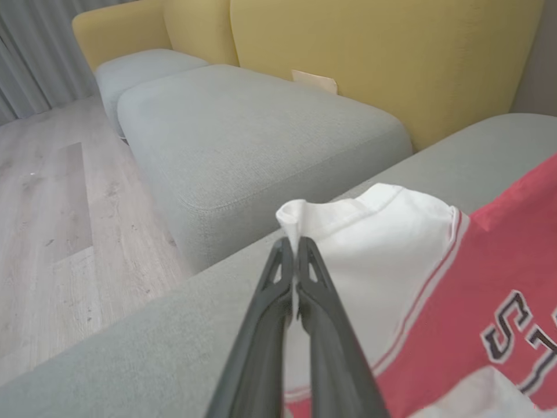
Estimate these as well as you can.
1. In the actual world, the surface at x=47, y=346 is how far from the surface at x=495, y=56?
About 1.265 m, straight-line.
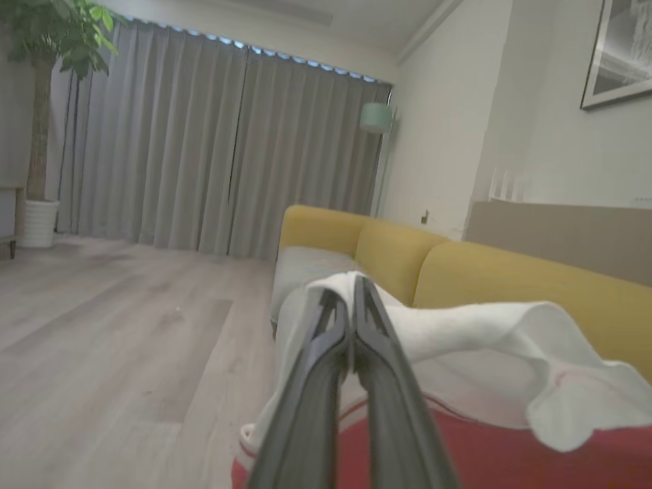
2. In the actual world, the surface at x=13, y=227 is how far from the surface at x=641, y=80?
About 3.471 m, straight-line.
